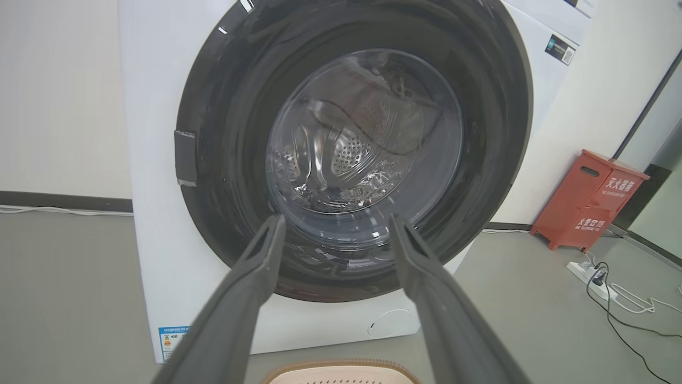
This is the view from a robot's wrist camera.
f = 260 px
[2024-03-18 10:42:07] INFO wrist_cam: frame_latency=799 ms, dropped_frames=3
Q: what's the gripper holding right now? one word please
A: nothing
Q: Of the red box at [589, 200] and the spot at [235, 20], which sits deeper in the scene?
A: the red box at [589, 200]
Q: What's the front-to-back distance from the spot at [490, 51] to the spot at [136, 301], relative to the camera?
A: 27.4 cm
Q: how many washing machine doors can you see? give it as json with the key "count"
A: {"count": 1}
Q: What's the distance from my viewpoint to the spot at [442, 248]?
A: 44.7 cm
Q: Is the spot at [540, 230] out past 300 cm from the camera? True or false?
A: false
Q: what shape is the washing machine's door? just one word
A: round
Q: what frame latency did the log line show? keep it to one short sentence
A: the frame latency was 799 ms.
